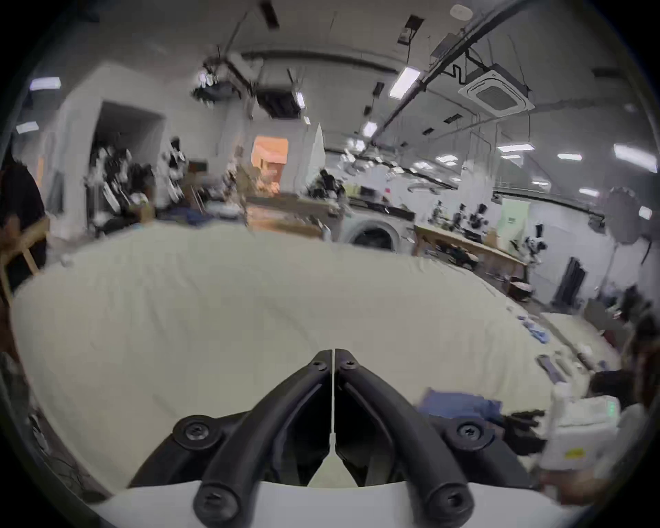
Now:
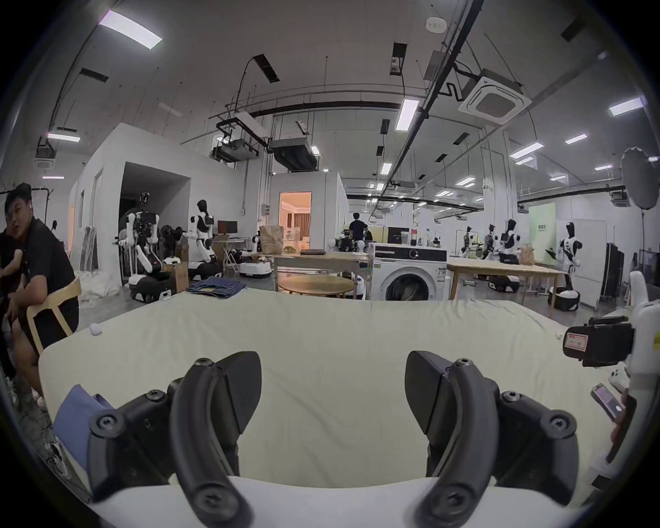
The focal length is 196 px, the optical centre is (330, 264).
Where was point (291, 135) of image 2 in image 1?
[279, 82]
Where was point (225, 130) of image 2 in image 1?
[210, 69]
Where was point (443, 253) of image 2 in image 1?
[412, 215]
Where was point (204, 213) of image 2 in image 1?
[176, 151]
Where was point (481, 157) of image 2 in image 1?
[469, 141]
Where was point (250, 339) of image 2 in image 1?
[226, 261]
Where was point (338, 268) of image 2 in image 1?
[307, 213]
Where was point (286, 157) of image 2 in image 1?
[269, 102]
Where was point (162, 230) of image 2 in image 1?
[131, 169]
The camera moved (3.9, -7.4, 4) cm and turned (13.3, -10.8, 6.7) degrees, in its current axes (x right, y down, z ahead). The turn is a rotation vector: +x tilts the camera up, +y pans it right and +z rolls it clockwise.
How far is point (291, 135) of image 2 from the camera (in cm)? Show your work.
Same point in image 1: (279, 82)
Lens distortion: too large to triangulate
Depth by eye ≈ 640.1 cm
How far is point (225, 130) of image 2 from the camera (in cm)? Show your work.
Same point in image 1: (210, 69)
Lens distortion: too large to triangulate
Depth by eye ≈ 399.4 cm
